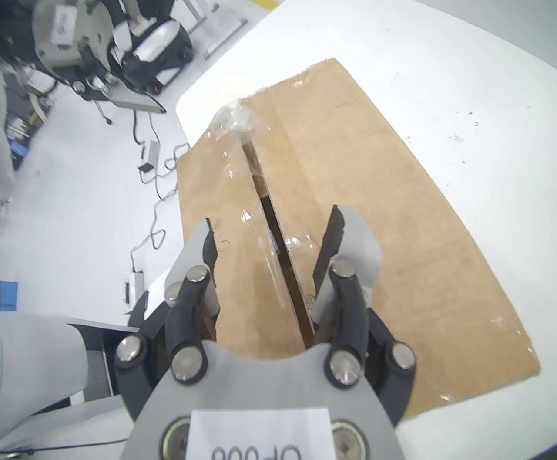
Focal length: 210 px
[INFO] viewer distance to point (168,220) (m): 1.43
[INFO] point (50,233) camera depth (m): 2.15
[INFO] point (82,231) vs point (276,92) farther: point (82,231)
[INFO] more distant: point (80,317) or point (64,337): point (80,317)
